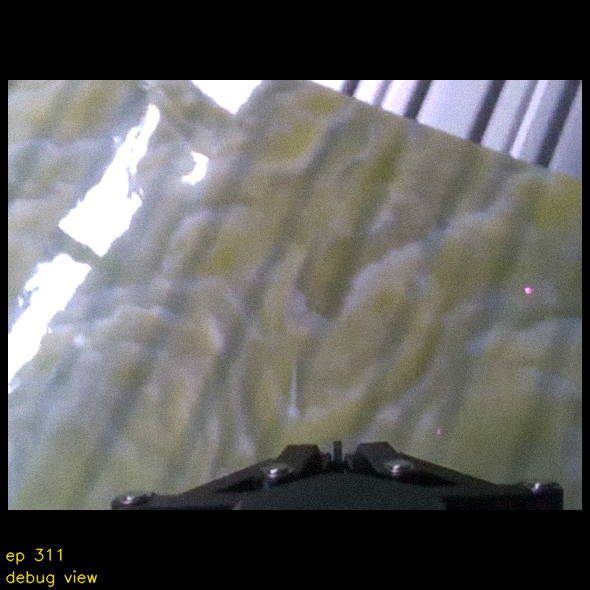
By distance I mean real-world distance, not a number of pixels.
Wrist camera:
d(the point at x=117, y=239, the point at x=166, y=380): 8.6 cm
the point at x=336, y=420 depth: 33.1 cm
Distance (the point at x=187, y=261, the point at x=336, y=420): 12.1 cm
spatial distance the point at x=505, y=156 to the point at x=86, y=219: 24.2 cm
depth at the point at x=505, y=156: 34.7 cm
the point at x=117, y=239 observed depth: 37.1 cm
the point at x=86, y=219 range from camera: 37.7 cm
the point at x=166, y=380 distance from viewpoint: 35.0 cm
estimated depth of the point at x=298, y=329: 34.4 cm
